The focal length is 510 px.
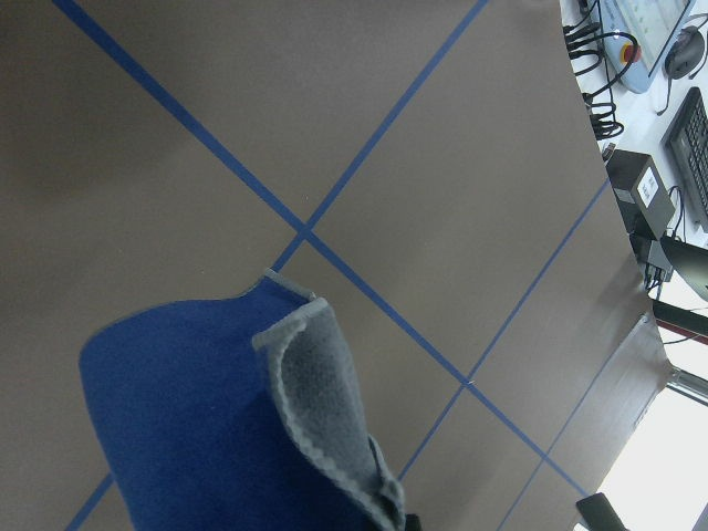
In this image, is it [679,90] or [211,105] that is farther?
[679,90]

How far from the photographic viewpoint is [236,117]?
1.374ft

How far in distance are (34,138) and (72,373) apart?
181 millimetres

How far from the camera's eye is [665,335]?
1.262 meters

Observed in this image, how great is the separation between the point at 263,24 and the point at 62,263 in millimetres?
239

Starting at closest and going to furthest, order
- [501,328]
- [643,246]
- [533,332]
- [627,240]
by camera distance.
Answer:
[501,328], [533,332], [627,240], [643,246]

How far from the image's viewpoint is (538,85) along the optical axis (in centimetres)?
63.8

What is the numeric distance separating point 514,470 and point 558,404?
5.92 inches

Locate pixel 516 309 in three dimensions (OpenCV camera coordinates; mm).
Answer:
(245, 62, 781)

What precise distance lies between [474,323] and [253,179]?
0.408 metres

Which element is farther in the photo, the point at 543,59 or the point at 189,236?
the point at 543,59

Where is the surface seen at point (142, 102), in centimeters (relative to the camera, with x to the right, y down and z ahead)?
(-15.4, -12.0, 37.3)

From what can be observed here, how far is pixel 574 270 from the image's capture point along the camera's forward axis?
85.2 cm

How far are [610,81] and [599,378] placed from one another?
0.588 metres

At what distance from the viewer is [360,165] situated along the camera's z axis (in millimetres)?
512

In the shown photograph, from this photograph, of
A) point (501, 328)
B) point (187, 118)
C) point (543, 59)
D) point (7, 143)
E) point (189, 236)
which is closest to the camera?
point (7, 143)

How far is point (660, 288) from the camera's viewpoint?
1236 mm

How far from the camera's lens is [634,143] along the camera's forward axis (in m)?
1.034

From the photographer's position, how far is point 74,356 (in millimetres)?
402

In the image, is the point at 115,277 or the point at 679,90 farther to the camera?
the point at 679,90

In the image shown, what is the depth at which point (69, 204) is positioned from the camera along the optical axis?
0.365m

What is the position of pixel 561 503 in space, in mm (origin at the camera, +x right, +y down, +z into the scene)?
(474, 540, 1178)

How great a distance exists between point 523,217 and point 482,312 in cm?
14.4
